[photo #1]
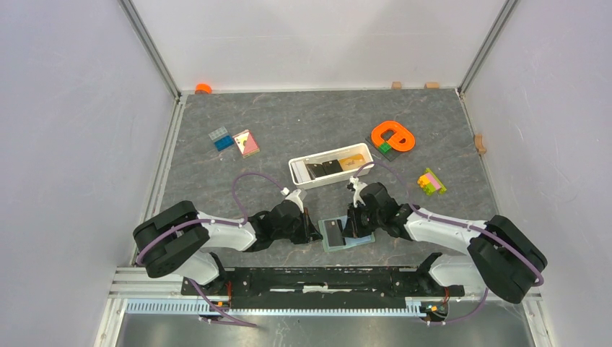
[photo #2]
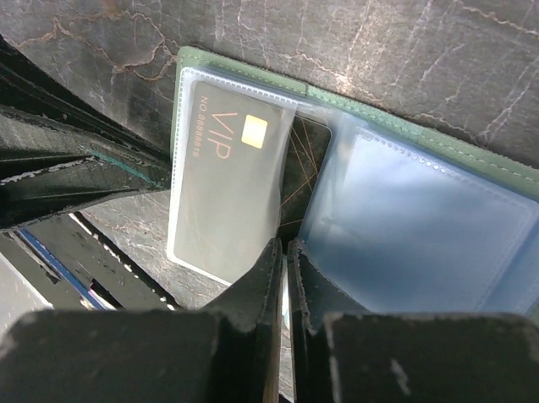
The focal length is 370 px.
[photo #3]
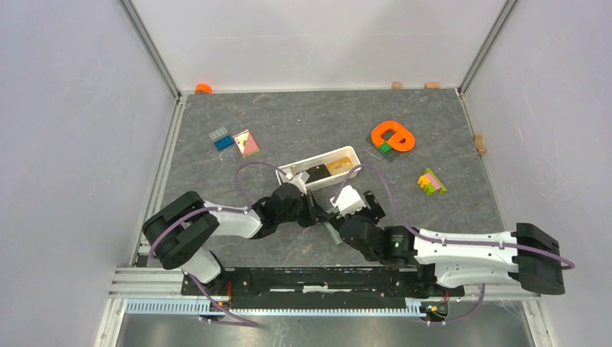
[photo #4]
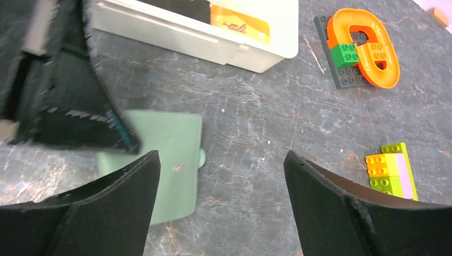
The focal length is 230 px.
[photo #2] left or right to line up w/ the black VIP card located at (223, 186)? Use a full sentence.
To center on the black VIP card located at (223, 186), the arm must translate left.
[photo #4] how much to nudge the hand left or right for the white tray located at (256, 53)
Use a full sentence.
The sideways correction needed to align the end effector with the white tray located at (256, 53) is 3.7 centimeters to the right.
